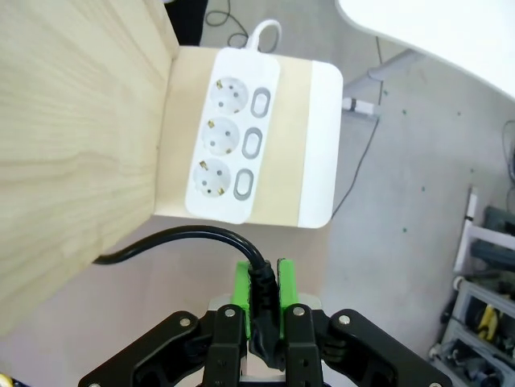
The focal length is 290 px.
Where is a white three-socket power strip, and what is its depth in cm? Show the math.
Location: (234, 145)
Endpoints: (198, 128), (265, 141)
Size in pixels = √((265 − 198)² + (141 − 128)²) = 68 px
Real size ≈ 6.9 cm
Depth = focal length × real size ÷ size in pixels = 290 × 6.9 ÷ 68 = 29.4 cm
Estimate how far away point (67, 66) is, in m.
0.10
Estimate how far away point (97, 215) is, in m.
0.16
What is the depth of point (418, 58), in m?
0.61
